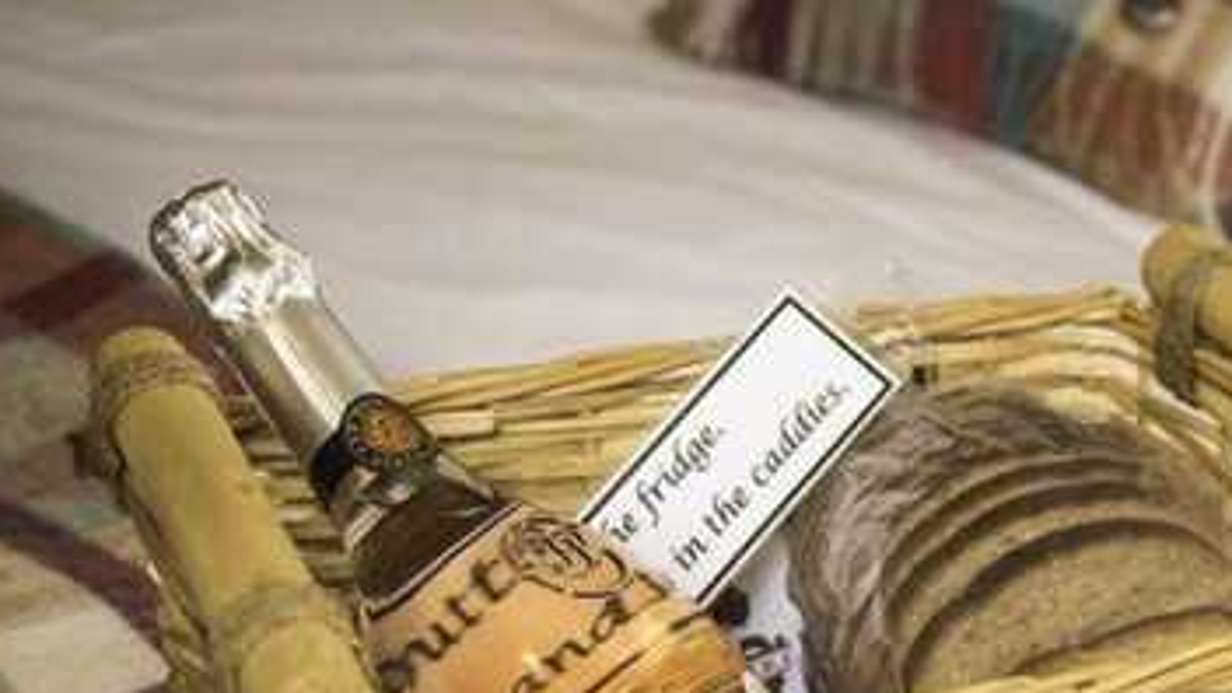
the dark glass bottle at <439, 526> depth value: 1.19 meters
